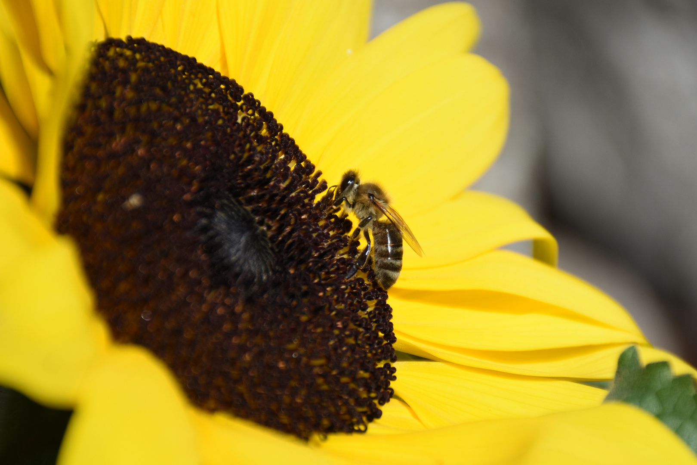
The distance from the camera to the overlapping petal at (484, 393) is 11 centimetres.
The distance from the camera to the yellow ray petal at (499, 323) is 12 centimetres.
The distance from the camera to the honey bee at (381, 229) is 12 centimetres.
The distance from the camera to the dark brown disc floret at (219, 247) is 10 centimetres.
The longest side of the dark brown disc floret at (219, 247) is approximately 4 centimetres.
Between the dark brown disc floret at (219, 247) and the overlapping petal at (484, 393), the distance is 3 centimetres.
